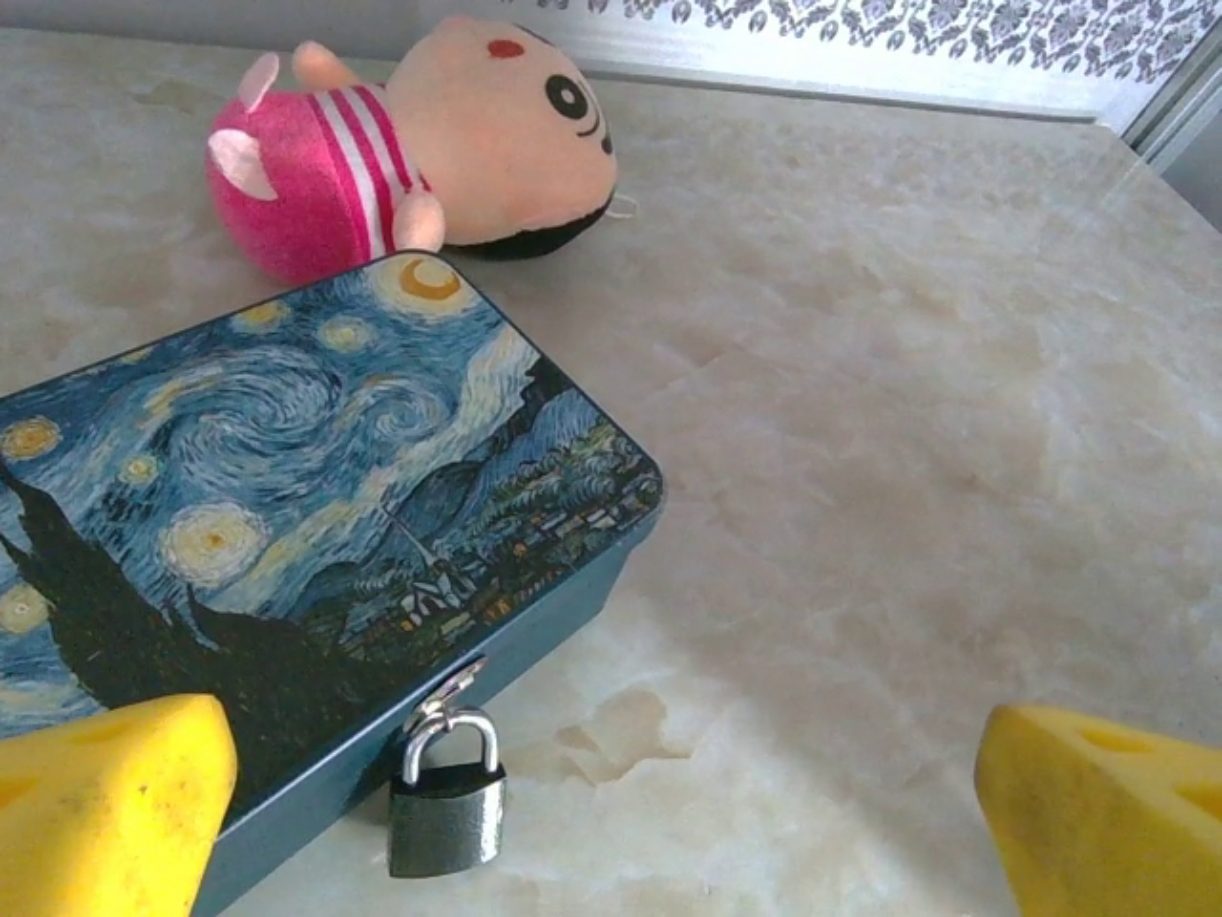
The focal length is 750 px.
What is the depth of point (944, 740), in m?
0.28
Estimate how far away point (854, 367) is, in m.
0.39
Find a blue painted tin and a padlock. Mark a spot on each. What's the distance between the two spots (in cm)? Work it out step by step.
Blue painted tin: pixel (333, 495), depth ≈ 19.7 cm
Padlock: pixel (447, 810), depth ≈ 20.3 cm
Offset across the image ≈ 9.0 cm
Depth offset = 20.3 - 19.7 = 0.6 cm
Total distance = √(offset across the image² + depth offset²) = √(9.0² + 0.6²) = 9.0 cm
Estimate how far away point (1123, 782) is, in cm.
7.0
